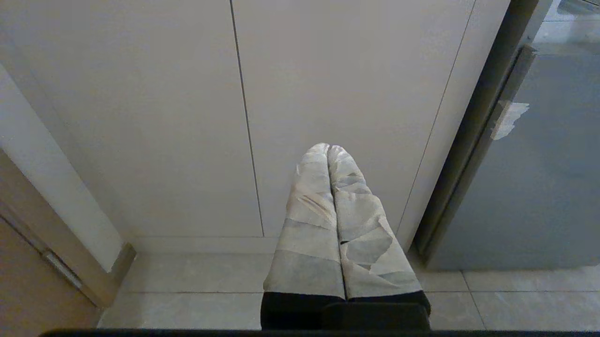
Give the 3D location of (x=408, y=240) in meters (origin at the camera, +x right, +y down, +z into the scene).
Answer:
(0.442, 0.281, 1.245)

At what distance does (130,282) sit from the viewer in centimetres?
113.1

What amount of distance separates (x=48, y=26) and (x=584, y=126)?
4.114 ft

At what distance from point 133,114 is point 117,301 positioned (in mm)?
721

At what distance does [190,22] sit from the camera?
63.2cm

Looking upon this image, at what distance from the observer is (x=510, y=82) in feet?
2.339

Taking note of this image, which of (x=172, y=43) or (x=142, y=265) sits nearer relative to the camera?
(x=172, y=43)

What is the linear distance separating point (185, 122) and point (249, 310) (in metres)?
0.674

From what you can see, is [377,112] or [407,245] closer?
[377,112]

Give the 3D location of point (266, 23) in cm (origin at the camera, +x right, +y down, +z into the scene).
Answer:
(-7.2, -31.3, 63.6)

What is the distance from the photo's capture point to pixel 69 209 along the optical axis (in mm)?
874

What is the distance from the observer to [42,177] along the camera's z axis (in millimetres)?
787

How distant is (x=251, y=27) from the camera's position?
2.109 feet

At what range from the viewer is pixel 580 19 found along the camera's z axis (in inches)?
26.10

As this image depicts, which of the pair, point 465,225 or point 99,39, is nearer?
point 99,39

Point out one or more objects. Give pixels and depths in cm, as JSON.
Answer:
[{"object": "pale cabinet", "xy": [328, 93], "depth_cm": 75.8}]

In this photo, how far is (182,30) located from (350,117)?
17.54 inches

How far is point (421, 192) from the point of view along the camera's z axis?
3.402 ft
